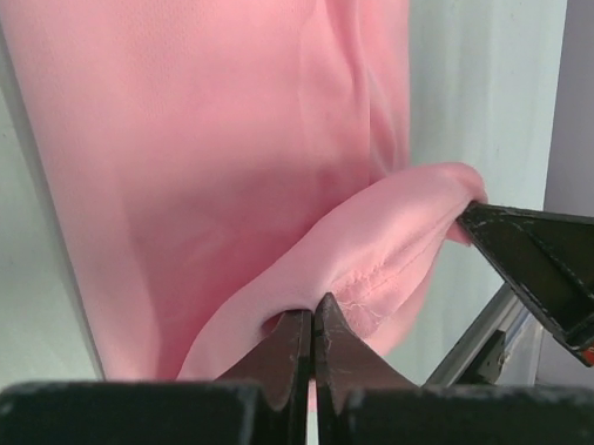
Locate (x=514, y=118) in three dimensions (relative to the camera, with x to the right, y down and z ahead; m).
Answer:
(0.207, -0.099, 0.431)

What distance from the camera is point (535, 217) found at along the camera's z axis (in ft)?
0.75

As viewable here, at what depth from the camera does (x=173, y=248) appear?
17.9 centimetres

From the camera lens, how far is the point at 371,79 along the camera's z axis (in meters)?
0.24

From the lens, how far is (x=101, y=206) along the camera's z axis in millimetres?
157

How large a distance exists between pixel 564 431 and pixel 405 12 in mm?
260

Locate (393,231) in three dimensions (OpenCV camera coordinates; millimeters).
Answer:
(35, 4, 165)

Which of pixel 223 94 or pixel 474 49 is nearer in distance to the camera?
pixel 223 94

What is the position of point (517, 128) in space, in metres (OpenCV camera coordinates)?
(0.214, -0.091, 0.440)

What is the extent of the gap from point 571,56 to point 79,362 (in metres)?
0.60

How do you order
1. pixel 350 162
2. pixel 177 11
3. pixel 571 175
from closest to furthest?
pixel 177 11 < pixel 350 162 < pixel 571 175

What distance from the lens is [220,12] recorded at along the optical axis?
0.17 m

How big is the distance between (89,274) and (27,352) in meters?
0.03

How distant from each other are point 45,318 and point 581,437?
159 mm

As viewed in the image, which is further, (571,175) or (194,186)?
(571,175)

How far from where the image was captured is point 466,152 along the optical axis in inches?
14.38

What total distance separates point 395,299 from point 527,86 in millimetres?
365

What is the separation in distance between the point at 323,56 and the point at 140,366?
155 mm

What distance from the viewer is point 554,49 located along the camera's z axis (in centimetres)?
47.6

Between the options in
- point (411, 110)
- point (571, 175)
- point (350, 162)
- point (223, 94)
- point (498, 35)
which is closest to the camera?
point (223, 94)

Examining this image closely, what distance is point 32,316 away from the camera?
0.486 ft

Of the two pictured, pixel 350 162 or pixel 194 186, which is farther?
pixel 350 162

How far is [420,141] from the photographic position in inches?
12.12
